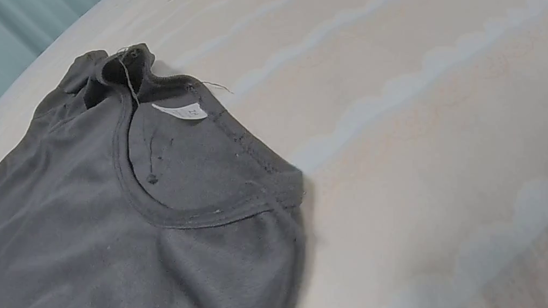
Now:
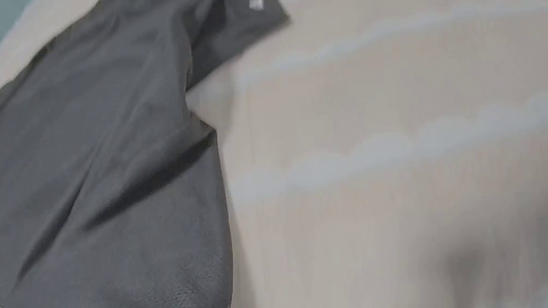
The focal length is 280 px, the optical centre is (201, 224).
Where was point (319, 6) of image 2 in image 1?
[269, 101]
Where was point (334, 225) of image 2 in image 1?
out of view
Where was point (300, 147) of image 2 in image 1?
out of view
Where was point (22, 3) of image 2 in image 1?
out of view
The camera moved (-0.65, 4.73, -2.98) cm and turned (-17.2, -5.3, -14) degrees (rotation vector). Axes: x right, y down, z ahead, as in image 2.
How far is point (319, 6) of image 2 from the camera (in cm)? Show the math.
In image 1: (269, 101)
Lens distortion: too large to triangulate
Estimated depth: about 14.6 cm
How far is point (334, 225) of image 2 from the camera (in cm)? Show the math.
In image 1: out of view, so can't triangulate
Estimated depth: about 10.4 cm
